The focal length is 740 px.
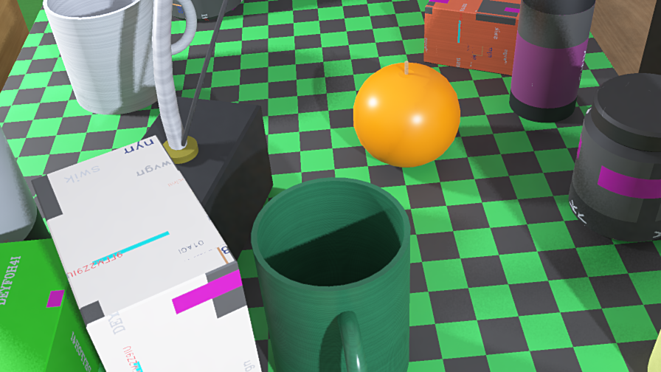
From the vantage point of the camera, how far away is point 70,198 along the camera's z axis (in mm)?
334

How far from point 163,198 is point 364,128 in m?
0.244

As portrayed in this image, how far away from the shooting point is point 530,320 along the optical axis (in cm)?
46.3

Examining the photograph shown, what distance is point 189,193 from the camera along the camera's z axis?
1.088 ft

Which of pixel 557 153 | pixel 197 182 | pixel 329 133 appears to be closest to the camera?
pixel 197 182

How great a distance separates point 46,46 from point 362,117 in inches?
15.50

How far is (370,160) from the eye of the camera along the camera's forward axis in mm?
589

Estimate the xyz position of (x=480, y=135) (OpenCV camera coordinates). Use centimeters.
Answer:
(12.3, -4.1, 60.4)

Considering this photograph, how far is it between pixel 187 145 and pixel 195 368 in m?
0.194

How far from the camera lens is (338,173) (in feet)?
1.904

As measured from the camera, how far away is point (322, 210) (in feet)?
1.385

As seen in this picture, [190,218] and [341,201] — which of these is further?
[341,201]

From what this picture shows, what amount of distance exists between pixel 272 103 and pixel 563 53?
0.250m

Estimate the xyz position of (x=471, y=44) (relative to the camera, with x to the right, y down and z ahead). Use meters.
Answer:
(0.127, -0.127, 0.659)

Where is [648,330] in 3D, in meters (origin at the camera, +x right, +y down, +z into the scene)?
(0.195, 0.089, 0.452)

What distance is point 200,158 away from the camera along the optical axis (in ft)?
1.571

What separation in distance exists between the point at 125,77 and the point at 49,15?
7.8 centimetres

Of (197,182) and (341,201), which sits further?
(197,182)

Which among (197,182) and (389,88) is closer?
(197,182)

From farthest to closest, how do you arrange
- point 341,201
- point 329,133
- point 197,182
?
point 329,133 → point 197,182 → point 341,201

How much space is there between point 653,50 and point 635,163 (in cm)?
88.3

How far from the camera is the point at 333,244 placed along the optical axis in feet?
1.448

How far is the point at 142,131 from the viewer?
0.639 m
